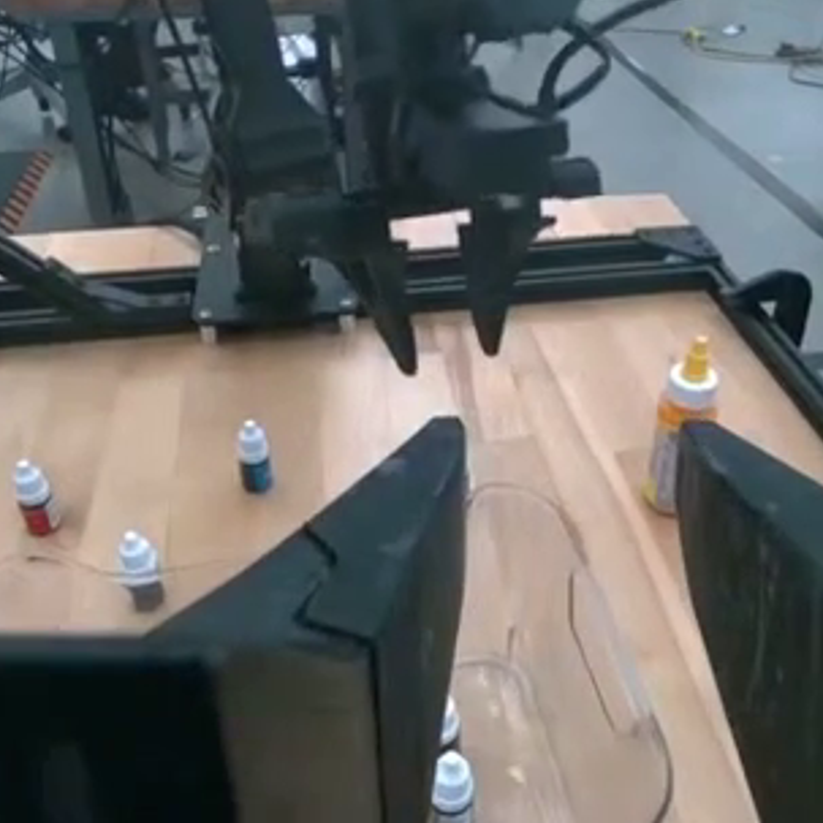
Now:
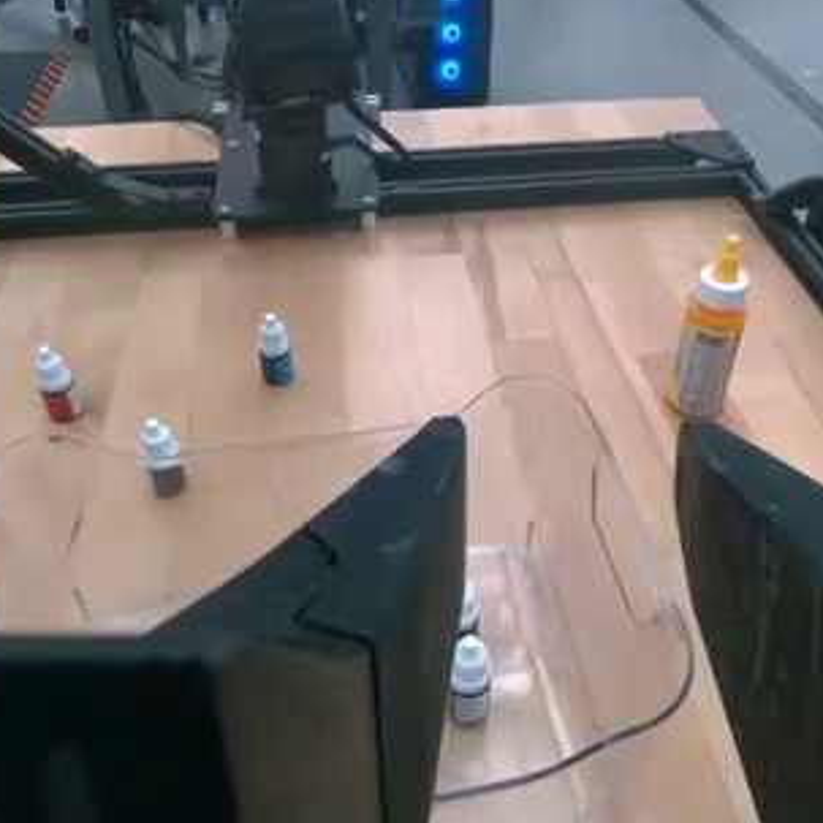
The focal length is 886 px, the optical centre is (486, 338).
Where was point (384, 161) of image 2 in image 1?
[362, 264]
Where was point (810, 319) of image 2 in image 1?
[781, 411]
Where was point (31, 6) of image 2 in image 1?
[15, 107]
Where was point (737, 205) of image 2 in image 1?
[707, 298]
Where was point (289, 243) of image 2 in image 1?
[268, 347]
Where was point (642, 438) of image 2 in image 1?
[619, 534]
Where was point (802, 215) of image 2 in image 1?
[770, 308]
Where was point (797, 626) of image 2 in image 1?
on the gripper
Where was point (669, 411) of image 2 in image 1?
[645, 507]
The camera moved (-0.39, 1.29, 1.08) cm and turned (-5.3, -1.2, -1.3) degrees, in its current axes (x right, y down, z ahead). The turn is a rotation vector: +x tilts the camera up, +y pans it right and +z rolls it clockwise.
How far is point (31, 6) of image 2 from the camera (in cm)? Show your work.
Same point in image 1: (15, 107)
Lens distortion: small
Without the rotation = (15, 107) rotated by (5.3, 1.2, 1.3) degrees = (31, 9)
Parallax in y = 9 - 6 = 3 px, too small to triangulate
Estimated depth ≈ 313.5 cm
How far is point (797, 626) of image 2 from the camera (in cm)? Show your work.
Same point in image 1: it moves with the camera, so can't triangulate
Estimated depth ≈ 7.2 cm
